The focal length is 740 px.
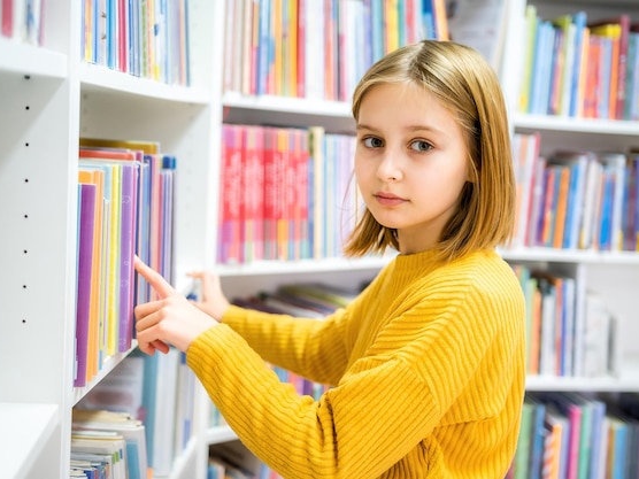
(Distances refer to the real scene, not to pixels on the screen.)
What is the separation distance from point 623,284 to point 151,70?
5.46 feet

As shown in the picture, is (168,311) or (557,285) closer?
(168,311)

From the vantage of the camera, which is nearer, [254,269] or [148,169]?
[148,169]

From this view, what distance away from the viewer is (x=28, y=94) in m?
0.75

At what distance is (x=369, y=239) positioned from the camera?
4.43 ft

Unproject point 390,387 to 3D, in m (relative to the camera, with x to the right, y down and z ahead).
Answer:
(0.09, 0.19, 0.93)

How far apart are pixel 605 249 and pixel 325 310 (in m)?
0.77

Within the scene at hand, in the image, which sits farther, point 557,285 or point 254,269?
point 557,285

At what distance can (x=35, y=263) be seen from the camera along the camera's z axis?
2.52 ft

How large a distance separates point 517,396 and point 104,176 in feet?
2.22

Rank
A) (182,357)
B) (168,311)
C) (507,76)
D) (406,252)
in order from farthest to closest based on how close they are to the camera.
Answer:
(507,76) → (182,357) → (406,252) → (168,311)

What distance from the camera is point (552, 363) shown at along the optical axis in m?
1.94

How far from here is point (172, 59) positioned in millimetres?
1321

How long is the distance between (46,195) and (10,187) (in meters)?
0.04

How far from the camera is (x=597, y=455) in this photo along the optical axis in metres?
1.97

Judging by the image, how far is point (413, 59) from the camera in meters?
1.08

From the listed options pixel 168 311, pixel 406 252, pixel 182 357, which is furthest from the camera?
pixel 182 357

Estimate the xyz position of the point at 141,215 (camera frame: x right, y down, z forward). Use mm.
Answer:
(-261, -35, 1077)

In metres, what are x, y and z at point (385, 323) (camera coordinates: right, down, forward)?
(0.10, 0.12, 1.08)

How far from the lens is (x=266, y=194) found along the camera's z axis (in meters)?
1.62

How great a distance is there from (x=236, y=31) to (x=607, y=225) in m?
1.08

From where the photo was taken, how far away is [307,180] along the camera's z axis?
167 cm

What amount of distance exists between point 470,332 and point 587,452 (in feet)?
3.95
